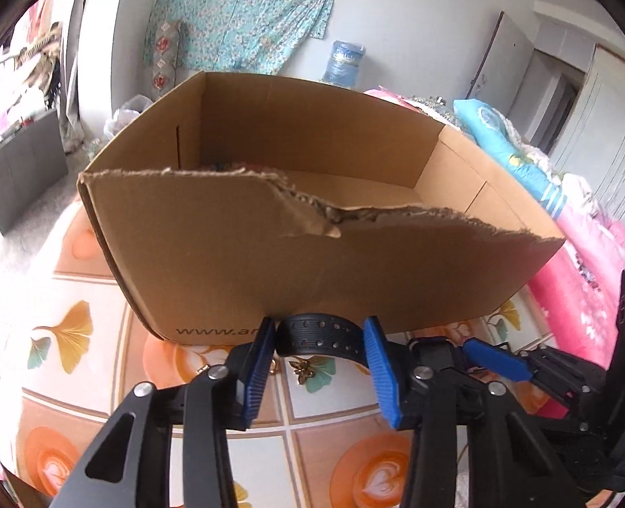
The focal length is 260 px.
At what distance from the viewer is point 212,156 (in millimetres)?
267

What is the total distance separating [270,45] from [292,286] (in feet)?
7.247

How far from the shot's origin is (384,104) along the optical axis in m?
0.256

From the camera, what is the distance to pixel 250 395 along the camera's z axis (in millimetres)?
66

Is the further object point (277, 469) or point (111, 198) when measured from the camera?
point (277, 469)

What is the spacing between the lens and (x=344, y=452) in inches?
4.44

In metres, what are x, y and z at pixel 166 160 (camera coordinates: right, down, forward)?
(-0.091, -0.059, 0.133)

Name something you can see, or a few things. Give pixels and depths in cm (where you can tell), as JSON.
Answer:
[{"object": "perforated black strap", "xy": [320, 343], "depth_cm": 10.1}, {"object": "patterned tablecloth", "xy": [87, 349]}, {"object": "gold ring", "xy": [275, 366]}, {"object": "torn cardboard box", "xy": [275, 253], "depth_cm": 8.7}]

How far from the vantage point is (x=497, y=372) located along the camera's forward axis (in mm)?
121

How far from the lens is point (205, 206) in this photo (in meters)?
0.067

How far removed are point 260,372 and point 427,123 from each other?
33.2cm

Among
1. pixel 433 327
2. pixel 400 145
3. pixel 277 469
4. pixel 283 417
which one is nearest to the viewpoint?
pixel 277 469

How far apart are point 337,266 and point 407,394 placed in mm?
53

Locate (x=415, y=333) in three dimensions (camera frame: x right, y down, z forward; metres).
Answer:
(0.081, 0.061, 0.182)

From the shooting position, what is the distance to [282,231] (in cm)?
7.9

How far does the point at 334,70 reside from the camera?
163.7 centimetres

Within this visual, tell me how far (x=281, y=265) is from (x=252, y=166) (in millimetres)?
229

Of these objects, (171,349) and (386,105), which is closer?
(171,349)
